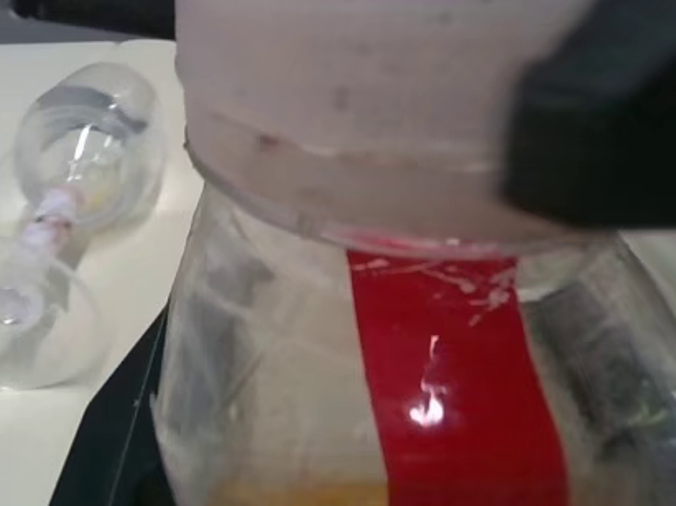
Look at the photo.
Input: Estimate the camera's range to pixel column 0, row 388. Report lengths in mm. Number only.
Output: 243
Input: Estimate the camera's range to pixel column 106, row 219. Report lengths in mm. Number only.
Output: 325
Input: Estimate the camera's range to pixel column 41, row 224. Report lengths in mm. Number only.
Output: 289
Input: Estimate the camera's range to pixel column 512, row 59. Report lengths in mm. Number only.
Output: 61
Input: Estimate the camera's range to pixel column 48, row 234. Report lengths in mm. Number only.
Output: 287
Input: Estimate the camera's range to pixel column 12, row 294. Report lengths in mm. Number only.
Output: 255
